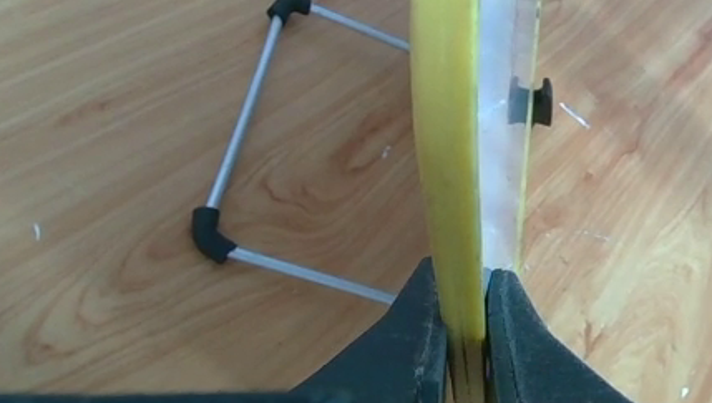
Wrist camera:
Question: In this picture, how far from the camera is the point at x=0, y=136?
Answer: The point at x=0, y=136 appears at a camera distance of 0.301m.

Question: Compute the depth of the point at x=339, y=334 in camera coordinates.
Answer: The photo places the point at x=339, y=334 at a depth of 0.321m.

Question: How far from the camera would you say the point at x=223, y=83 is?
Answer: The point at x=223, y=83 has a depth from the camera of 0.356m.

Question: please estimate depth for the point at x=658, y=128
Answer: From the viewpoint of this photo, the point at x=658, y=128 is 0.497m away.

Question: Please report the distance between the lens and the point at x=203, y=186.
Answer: The distance from the camera to the point at x=203, y=186 is 0.327m.

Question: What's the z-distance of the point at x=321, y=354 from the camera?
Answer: Along the camera's viewing axis, the point at x=321, y=354 is 0.313m out.

